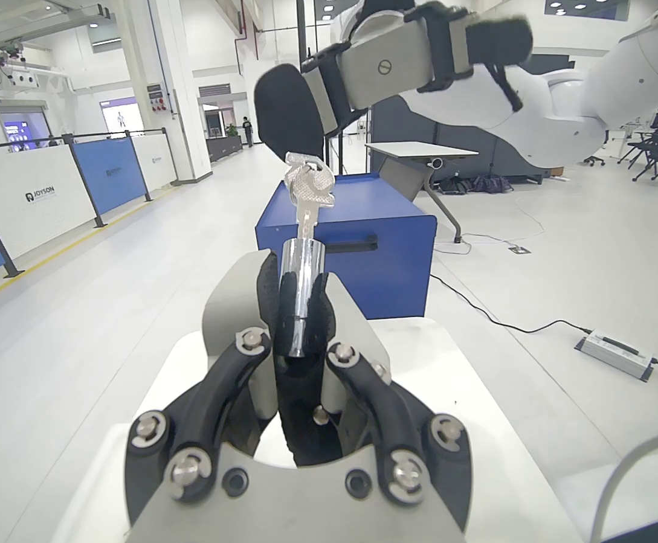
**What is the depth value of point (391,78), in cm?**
19.4

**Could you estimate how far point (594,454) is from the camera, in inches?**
38.5

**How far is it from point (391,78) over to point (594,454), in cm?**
139.8

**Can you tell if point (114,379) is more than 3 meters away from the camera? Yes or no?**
No.

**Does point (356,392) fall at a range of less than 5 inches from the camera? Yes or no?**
Yes.

